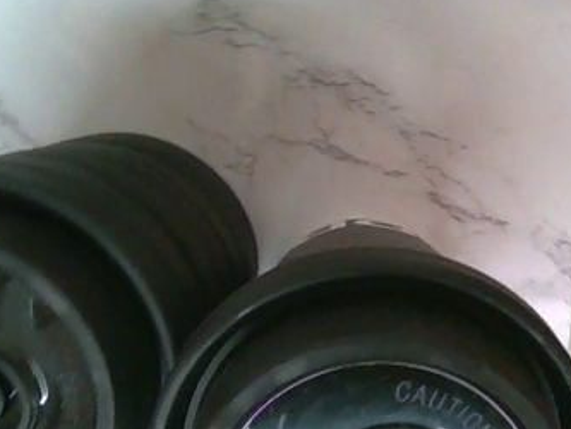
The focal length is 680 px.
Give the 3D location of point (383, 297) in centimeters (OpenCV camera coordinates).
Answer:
(1.8, 1.5, 11.9)

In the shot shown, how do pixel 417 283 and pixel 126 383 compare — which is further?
pixel 126 383

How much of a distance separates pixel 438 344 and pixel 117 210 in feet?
0.264

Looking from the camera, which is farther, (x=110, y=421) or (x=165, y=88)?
(x=165, y=88)

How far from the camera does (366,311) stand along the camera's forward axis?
0.117 meters

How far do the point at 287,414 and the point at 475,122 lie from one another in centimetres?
14.0

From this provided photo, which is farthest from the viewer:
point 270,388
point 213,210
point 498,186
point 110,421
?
point 498,186

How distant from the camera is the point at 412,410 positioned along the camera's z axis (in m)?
0.113

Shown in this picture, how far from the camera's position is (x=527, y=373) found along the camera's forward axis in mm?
115

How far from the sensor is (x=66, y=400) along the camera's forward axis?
146mm

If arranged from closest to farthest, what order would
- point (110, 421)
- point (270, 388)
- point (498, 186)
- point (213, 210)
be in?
point (270, 388) → point (110, 421) → point (213, 210) → point (498, 186)

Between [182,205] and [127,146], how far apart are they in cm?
3.6

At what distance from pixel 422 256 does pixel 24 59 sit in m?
0.165

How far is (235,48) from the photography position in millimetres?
224

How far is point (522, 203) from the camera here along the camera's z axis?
0.738 feet

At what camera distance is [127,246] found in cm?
15.0

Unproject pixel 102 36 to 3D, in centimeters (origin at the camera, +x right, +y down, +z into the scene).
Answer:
(-5.8, -5.7, 22.7)

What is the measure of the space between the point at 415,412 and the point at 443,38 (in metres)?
0.142

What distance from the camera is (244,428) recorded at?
115 mm

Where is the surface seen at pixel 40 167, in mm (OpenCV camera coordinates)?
(-55, -10, 160)

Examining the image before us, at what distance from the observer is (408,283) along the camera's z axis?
11.8 cm

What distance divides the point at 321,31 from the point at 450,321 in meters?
0.132

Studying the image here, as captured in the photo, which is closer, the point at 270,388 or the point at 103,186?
the point at 270,388
